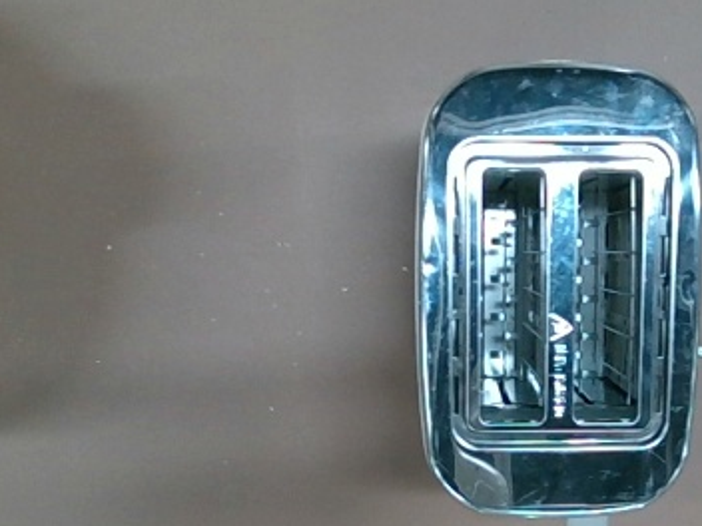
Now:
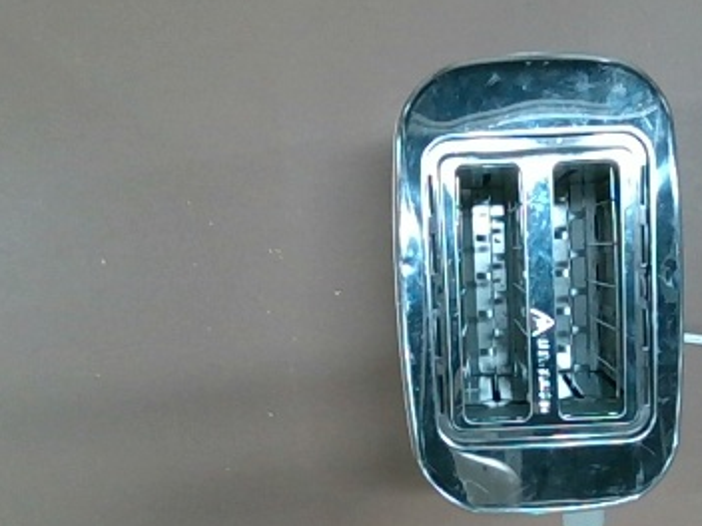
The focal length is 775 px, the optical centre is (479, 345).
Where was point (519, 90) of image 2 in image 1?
[549, 97]
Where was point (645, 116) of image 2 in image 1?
[671, 128]
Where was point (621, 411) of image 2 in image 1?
[633, 418]
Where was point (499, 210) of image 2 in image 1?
[511, 214]
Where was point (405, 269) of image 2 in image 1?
[427, 269]
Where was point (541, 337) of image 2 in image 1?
[559, 342]
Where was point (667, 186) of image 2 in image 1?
[688, 198]
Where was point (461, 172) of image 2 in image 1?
[487, 175]
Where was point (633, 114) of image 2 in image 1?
[659, 126]
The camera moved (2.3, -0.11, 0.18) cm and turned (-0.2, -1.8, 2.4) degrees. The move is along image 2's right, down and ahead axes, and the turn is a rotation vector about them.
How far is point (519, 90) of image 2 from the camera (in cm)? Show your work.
In image 1: (549, 97)
Lens distortion: small
Corrected for the turn = (549, 97) rotated by (0.2, 1.8, -2.4) degrees = (563, 90)
Shift in x = 563 - 519 = 44 px
Pixels from centre = 563 - 479 = 84 px
Depth = (focal length * move right - pixels from centre * move ahead) / shift = (775 * 2.3 - 84 * 0.18) / 44 = (1782.5 - 15.12) / 44 = 1767.38 / 44 = 40.2 cm
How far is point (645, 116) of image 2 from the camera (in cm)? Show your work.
In image 1: (671, 128)
Lens distortion: small
Corrected for the turn = (671, 128) rotated by (0.2, 1.8, -2.4) degrees = (688, 115)
Shift in x = 688 - 645 = 43 px
Pixels from centre = 688 - 479 = 209 px
Depth = (focal length * move right - pixels from centre * move ahead) / shift = (775 * 2.3 - 209 * 0.18) / 43 = (1782.5 - 37.62) / 43 = 1744.88 / 43 = 40.6 cm
